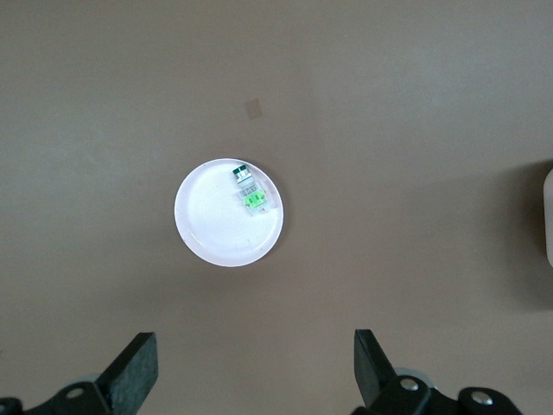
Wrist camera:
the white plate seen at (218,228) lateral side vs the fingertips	left
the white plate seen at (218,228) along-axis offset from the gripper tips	16.5 inches
